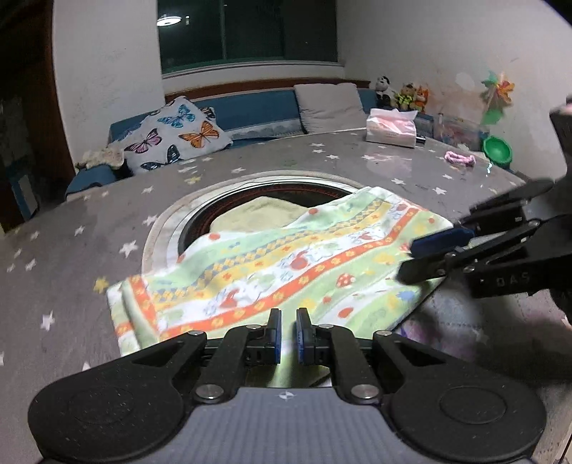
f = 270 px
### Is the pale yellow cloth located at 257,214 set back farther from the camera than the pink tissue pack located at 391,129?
Nope

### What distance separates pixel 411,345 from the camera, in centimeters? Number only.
8.3

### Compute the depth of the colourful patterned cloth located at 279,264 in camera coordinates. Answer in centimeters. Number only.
21.3

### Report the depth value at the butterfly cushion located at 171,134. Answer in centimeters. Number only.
130.6

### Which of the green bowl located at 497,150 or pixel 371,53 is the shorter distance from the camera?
green bowl located at 497,150

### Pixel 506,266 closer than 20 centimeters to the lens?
Yep

